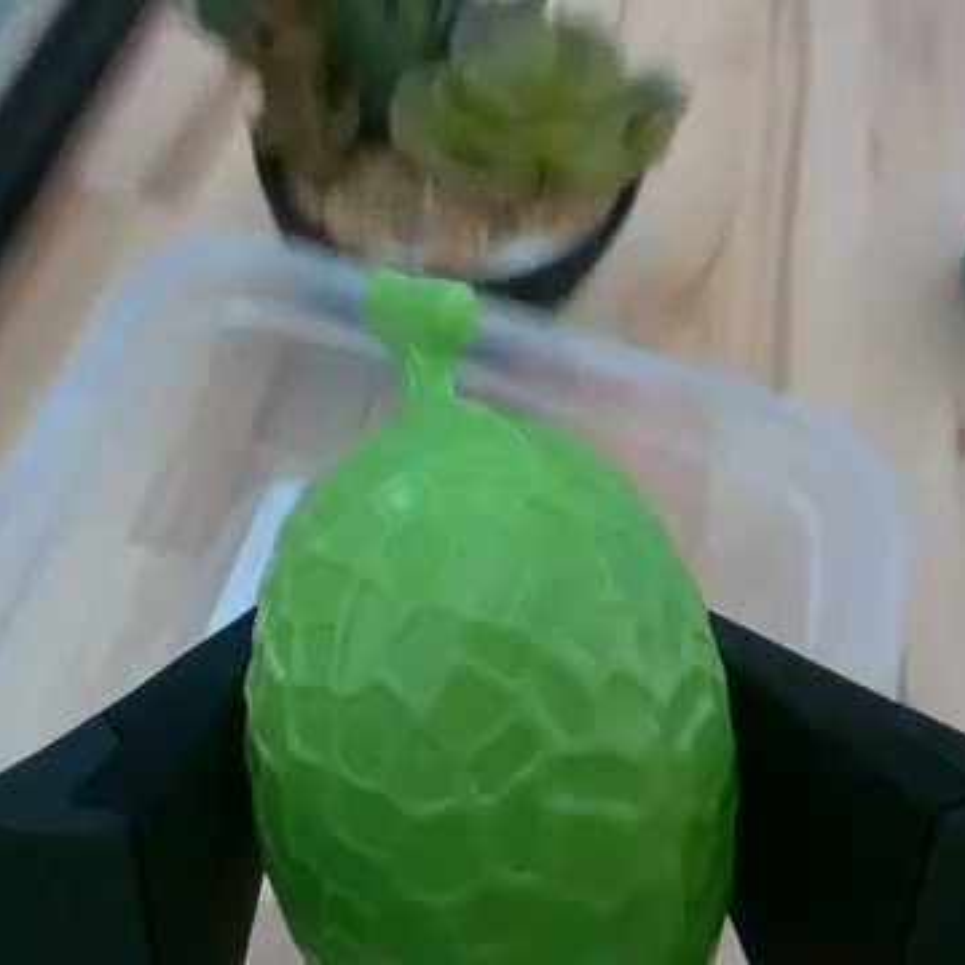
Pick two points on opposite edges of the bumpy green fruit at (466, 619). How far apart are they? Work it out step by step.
Real span ≈ 4.0 cm
Edge pixels: (258, 619), (706, 619)
Apparent span = 706 - 258 = 448 px
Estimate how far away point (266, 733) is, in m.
0.076
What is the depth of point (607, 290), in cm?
27.7
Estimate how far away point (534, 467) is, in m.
0.078
